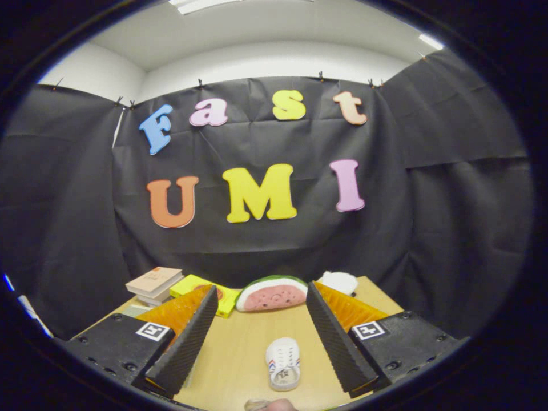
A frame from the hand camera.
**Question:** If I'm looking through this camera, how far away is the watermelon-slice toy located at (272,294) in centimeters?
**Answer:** 59.6 centimetres

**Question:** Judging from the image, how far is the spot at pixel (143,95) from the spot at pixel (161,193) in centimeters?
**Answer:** 117.2 centimetres

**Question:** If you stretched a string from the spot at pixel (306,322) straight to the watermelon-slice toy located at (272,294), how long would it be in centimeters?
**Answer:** 17.9 centimetres

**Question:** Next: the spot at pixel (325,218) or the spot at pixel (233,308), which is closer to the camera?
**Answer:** The spot at pixel (233,308)

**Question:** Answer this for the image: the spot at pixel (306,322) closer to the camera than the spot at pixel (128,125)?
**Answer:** Yes

